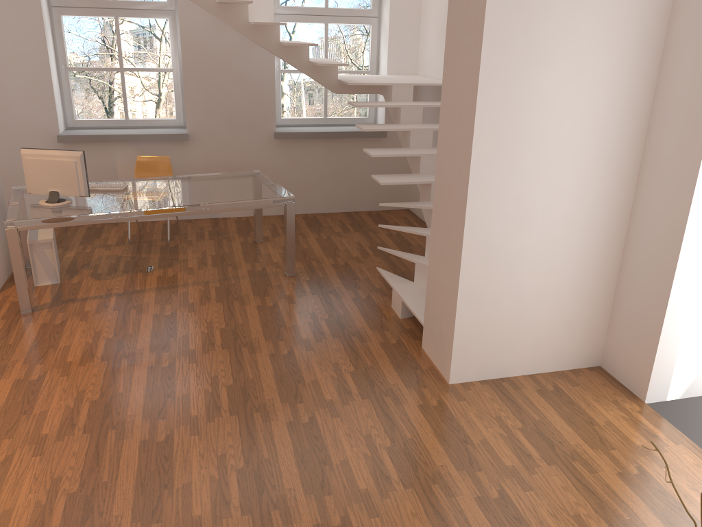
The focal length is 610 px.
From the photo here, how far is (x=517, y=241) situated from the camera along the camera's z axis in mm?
3666

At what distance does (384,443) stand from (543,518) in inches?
35.2

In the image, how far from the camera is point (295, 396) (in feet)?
12.3

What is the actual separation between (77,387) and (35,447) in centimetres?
58

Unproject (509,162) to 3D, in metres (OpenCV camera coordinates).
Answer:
(0.90, -0.57, 3.46)

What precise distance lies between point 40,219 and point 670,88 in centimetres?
430

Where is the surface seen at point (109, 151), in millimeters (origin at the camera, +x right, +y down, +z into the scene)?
(-2633, -1214, 6623)

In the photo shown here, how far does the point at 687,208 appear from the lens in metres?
3.35

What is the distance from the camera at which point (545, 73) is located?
333 cm

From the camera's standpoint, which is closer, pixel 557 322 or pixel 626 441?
pixel 626 441

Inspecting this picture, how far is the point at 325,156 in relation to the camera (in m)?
7.24

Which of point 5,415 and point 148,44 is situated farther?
point 148,44

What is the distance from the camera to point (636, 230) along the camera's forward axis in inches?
148

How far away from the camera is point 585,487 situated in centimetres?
306

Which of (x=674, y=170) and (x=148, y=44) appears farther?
(x=148, y=44)

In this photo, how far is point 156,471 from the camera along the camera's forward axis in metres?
3.08

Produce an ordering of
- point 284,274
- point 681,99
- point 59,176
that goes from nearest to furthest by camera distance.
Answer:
point 681,99, point 59,176, point 284,274

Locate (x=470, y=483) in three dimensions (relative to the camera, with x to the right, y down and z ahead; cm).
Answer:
(60, 111, 306)

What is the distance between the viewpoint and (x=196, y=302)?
4.98 metres

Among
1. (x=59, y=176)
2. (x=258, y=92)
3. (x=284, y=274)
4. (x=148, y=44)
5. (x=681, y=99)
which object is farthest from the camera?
(x=148, y=44)

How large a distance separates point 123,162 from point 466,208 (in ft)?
15.0

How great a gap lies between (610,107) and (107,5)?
5.32 m

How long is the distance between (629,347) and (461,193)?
4.98ft
